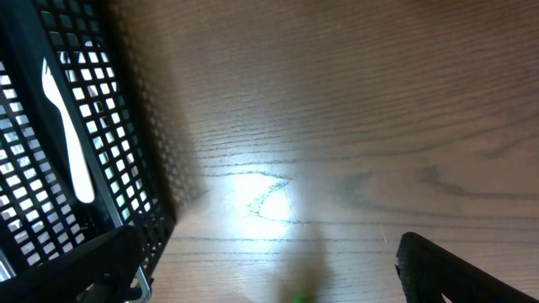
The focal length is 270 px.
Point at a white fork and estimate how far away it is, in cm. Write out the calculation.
Position in the image: (81, 180)
Opposite edges: (44, 58), (87, 202)
Apparent span = √((87 − 44)² + (202 − 58)²) = 150 px
Physical span ≈ 14.9 cm
Depth = focal length × physical span / apparent span = 270 × 14.9 / 150 = 26.8 cm
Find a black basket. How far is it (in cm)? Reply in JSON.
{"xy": [53, 30], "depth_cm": 17.5}
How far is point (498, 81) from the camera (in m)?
0.215
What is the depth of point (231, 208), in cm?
28.8
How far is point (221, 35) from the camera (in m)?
0.231
